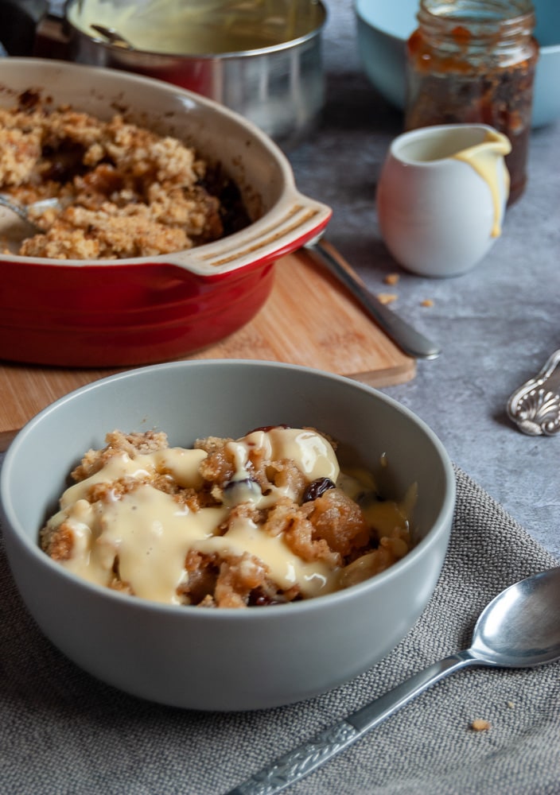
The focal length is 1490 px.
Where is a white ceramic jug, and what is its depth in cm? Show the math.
Location: (444, 197)
Endpoints: (418, 273), (468, 124)
Span in pixels = √((468 - 418)² + (273 - 124)²) = 157 px
Physical span ≈ 7.4 cm
Distance from the camera = focal length × physical span / span in pixels = 1490 × 7.4 / 157 = 70.2 cm
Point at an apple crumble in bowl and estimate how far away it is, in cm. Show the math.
Location: (225, 518)
Endpoints: (50, 518), (410, 521)
Span in pixels = √((410 - 50)² + (521 - 518)²) = 360 px
Physical span ≈ 12.0 cm
Distance from the camera = focal length × physical span / span in pixels = 1490 × 12.0 / 360 = 49.7 cm
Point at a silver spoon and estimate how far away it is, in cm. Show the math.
Location: (374, 305)
Endpoints: (310, 242), (434, 358)
Span in pixels = √((434 - 310)² + (358 - 242)²) = 170 px
Physical span ≈ 7.7 cm
Distance from the camera = focal length × physical span / span in pixels = 1490 × 7.7 / 170 = 67.5 cm
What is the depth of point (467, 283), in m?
0.724
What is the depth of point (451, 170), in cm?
68.8
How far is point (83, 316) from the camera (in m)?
0.618
